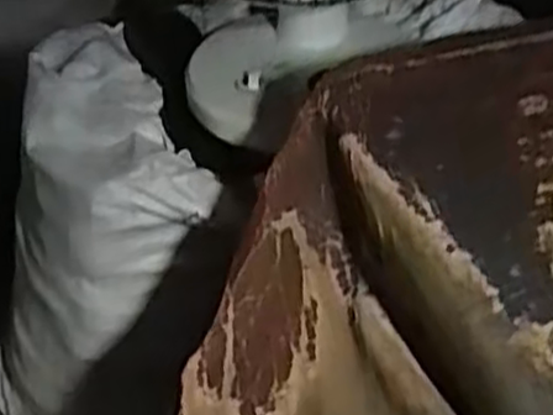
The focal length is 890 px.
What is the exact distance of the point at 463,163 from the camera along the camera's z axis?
1.925 ft

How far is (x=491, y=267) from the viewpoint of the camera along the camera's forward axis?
20.51 inches

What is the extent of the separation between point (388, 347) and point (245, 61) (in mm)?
397

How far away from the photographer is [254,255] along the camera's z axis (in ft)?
2.085

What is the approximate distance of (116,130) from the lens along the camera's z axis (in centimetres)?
80.5

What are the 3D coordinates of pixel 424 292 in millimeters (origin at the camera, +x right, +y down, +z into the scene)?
(88, 50, 528)

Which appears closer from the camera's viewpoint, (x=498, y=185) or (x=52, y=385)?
(x=498, y=185)

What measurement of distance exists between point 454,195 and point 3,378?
2.287 ft

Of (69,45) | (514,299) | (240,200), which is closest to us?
(514,299)

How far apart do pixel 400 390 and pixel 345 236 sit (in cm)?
13.7

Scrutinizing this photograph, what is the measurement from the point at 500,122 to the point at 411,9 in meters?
0.396

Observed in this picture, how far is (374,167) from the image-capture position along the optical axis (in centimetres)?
58.3

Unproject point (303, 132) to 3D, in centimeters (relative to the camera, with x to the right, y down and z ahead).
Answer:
(1.9, -5.4, 64.7)

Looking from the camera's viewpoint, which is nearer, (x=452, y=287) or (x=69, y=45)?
(x=452, y=287)

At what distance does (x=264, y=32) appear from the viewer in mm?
898

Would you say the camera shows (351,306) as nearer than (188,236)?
Yes

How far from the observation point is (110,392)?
90.7cm

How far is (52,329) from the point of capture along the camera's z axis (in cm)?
93.5

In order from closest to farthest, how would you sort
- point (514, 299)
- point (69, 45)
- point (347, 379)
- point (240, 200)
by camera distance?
point (514, 299) < point (347, 379) < point (240, 200) < point (69, 45)

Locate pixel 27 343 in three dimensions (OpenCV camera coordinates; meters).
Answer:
(-0.274, 0.150, 1.000)

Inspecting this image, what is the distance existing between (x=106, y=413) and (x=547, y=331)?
581mm

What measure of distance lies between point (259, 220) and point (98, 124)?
0.731 ft

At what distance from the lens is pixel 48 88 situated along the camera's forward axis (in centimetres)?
87.1
